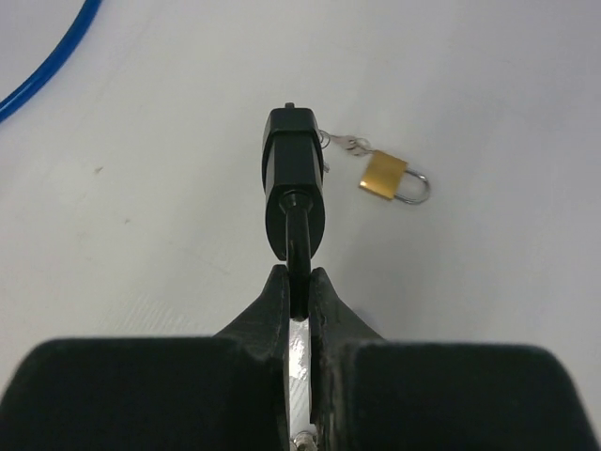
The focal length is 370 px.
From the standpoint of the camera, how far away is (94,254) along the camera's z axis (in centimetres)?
32.9

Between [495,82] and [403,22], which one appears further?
[403,22]

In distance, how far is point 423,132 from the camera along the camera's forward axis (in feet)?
1.091

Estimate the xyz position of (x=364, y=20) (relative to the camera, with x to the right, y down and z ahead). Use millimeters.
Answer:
(61, -209, 364)

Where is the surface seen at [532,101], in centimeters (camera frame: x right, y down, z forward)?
(20.9, -11.6, 33.1)

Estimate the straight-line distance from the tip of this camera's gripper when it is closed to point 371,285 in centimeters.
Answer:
16.8

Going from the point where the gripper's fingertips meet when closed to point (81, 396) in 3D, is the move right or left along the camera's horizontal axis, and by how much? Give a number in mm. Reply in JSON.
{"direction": "left", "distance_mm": 19}

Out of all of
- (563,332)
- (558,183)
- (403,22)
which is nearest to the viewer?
(563,332)

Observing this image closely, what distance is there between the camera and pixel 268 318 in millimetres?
91

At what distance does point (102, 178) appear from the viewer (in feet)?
1.132

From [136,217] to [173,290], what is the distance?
0.253 ft

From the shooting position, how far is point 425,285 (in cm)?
30.2

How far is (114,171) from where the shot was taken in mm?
346

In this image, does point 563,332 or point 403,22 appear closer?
point 563,332

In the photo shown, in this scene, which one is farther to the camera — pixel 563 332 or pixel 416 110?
pixel 416 110

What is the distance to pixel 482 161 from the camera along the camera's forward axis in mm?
322

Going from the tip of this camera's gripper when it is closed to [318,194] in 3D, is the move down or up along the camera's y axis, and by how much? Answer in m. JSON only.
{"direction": "up", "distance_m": 0.033}

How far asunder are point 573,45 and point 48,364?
45.3 centimetres

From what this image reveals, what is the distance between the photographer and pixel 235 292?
312mm

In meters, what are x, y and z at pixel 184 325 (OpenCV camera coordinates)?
(-0.101, 0.081, 0.309)

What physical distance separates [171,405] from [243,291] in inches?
11.27

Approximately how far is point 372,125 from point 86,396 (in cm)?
33.6

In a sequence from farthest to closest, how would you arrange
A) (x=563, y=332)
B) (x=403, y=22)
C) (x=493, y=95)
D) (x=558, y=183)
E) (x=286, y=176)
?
(x=403, y=22) > (x=493, y=95) > (x=558, y=183) > (x=563, y=332) > (x=286, y=176)

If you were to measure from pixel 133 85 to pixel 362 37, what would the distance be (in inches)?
9.19

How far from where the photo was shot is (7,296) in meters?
0.326

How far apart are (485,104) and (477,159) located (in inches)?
2.17

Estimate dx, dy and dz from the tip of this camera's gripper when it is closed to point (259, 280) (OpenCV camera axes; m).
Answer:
(-0.037, 0.024, 0.164)
